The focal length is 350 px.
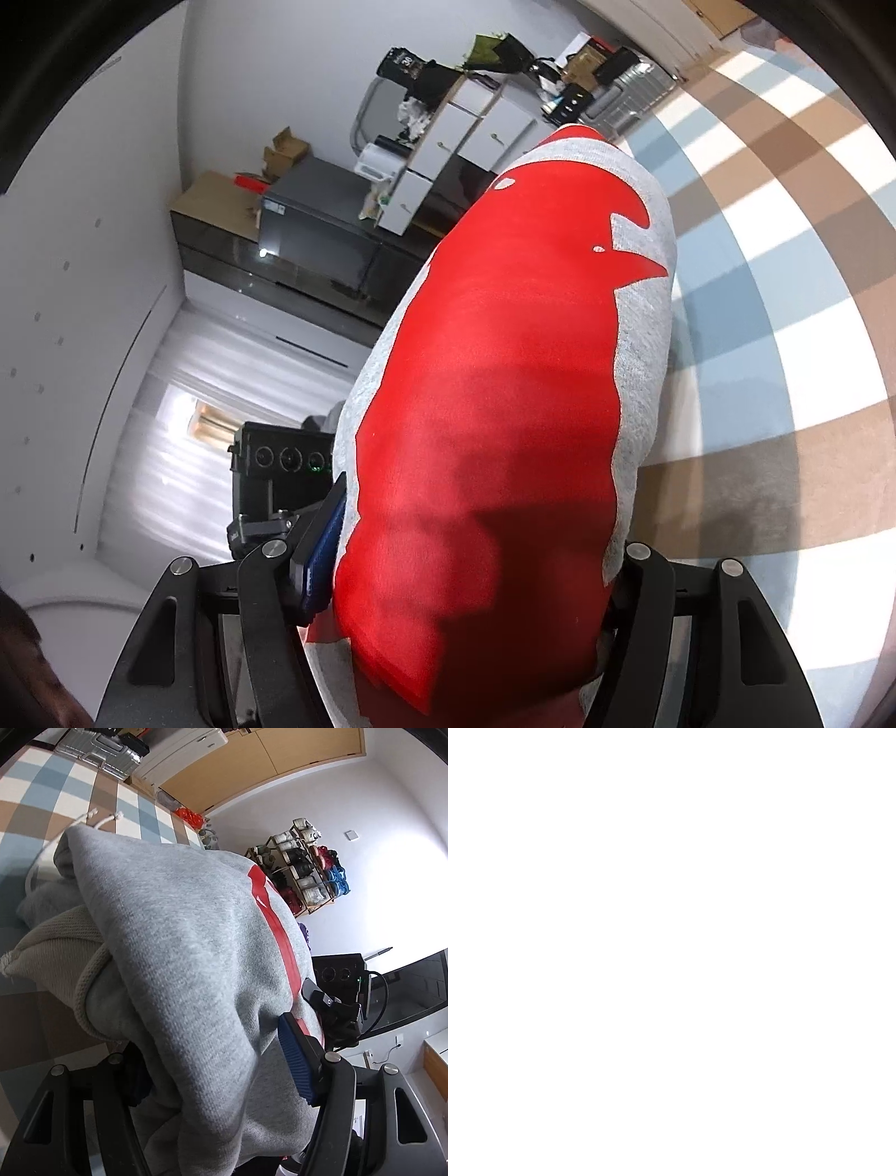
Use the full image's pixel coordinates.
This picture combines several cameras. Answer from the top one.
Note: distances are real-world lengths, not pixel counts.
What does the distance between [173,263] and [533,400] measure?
3173 millimetres

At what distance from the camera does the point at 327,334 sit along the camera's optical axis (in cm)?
254.9

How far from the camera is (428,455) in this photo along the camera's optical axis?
0.237ft

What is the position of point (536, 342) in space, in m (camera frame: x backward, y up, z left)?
(-0.079, 0.010, -0.019)

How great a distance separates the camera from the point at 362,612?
0.06 m

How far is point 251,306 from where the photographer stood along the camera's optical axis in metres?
2.37

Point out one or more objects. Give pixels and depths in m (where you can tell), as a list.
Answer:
- rug (783, 279)
- dark low sideboard (313, 253): 1.702 m

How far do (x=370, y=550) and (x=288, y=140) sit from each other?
7.150 ft

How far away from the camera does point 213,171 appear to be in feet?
5.36

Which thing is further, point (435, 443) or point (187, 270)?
point (187, 270)

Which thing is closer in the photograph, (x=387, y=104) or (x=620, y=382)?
(x=620, y=382)

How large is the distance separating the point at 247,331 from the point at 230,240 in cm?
111.8

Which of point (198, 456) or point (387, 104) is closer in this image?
point (387, 104)

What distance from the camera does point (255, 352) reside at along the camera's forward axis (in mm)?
2719

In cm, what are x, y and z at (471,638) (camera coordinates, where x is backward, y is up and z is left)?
(-5.8, -5.3, -0.3)

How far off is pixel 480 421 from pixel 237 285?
2.76 meters

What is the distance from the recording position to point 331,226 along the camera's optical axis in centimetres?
152.4

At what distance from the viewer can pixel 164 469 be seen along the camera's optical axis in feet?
6.75
